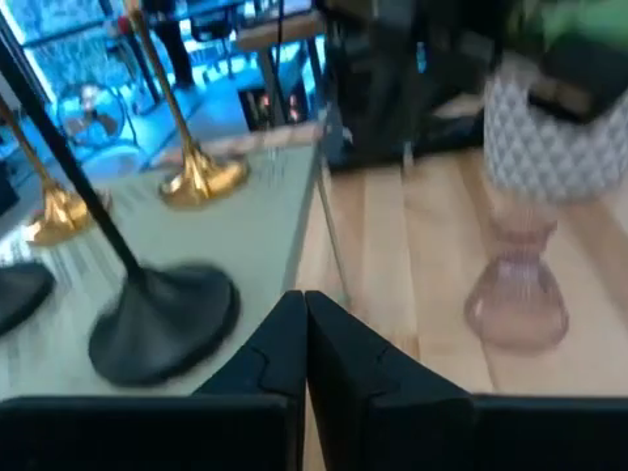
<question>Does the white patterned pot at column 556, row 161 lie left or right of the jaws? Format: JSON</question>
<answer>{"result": "right"}</answer>
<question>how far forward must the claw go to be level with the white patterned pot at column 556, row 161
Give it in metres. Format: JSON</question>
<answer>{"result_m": 0.300}</answer>
